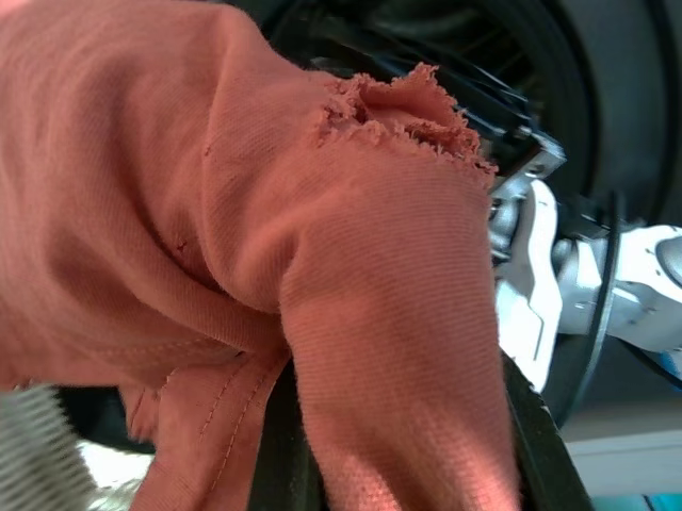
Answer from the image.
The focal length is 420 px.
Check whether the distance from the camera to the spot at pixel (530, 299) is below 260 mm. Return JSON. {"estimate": true}
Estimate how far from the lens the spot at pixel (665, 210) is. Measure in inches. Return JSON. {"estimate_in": 11.3}
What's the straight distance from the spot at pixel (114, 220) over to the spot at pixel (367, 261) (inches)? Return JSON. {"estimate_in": 2.6}
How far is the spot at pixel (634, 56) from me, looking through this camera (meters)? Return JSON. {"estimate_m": 0.256}
